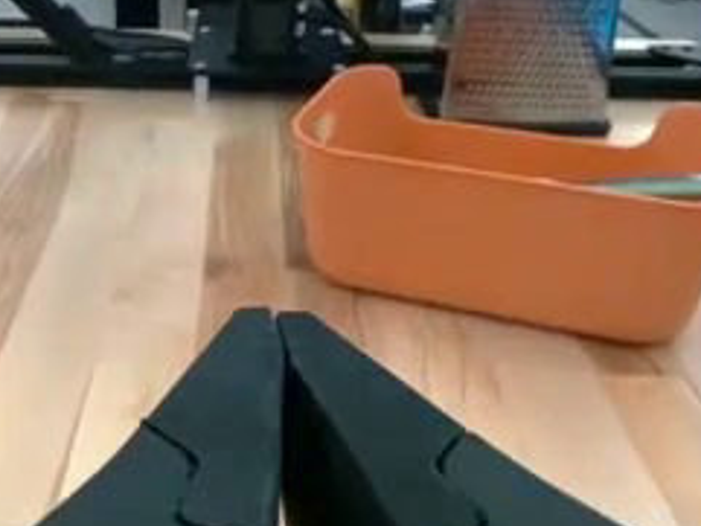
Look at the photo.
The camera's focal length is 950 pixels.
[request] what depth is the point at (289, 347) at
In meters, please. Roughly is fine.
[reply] around 0.09 m
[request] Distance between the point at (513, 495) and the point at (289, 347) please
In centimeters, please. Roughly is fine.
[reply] around 3 cm
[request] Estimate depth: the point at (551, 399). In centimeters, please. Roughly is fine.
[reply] around 42 cm
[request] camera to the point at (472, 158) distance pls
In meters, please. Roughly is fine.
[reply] around 0.56 m
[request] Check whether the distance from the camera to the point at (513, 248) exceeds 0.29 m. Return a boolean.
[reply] true
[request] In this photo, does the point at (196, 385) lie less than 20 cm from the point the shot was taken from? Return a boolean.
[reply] true
